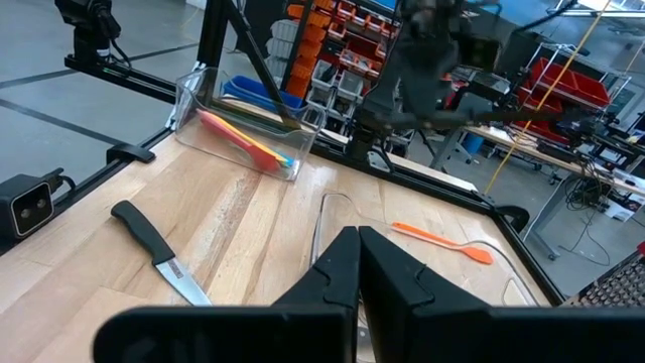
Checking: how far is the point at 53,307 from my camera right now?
27.6 centimeters
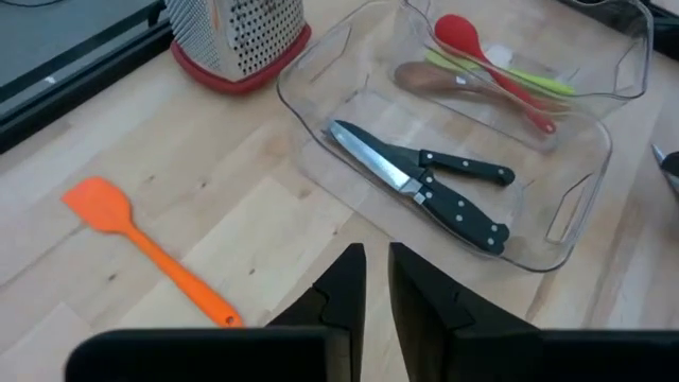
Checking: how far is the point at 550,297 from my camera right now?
32.9 centimeters
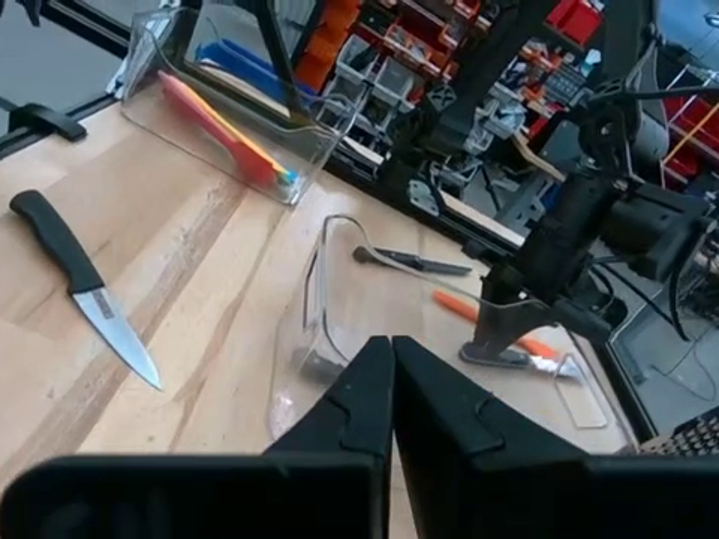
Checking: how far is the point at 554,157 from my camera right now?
228.4 centimeters
